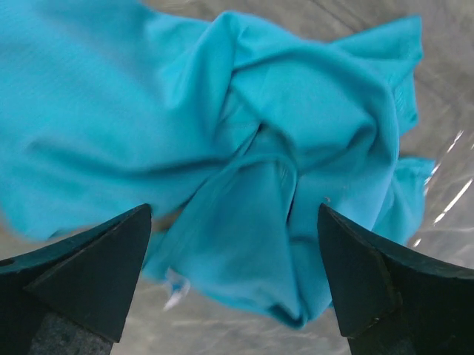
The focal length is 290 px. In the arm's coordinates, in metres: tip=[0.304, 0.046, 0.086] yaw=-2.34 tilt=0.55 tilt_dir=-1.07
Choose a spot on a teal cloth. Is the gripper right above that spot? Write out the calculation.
Teal cloth: at (238, 120)
Spot straight below the gripper: (228, 200)
Gap right in the image ~ 0.006 m
Gap up in the image ~ 0.044 m
Image right, in the arm's axes = (cos(yaw), sin(yaw)) = (cos(-2.34), sin(-2.34)) = (-0.696, -0.718)
Image up, in the arm's axes = (-sin(yaw), cos(yaw)) = (0.718, -0.696)
Move = gap right * image right + gap up * image up = 0.006 * (-0.696, -0.718) + 0.044 * (0.718, -0.696) = (0.027, -0.035) m
New position = tip + move = (0.304, 0.046) + (0.027, -0.035) = (0.331, 0.011) m
Distance to move = sqrt(0.027**2 + (-0.035)**2) = 0.044 m
Lined up (within 0.02 m)? 0.044 >= 0.02, so no
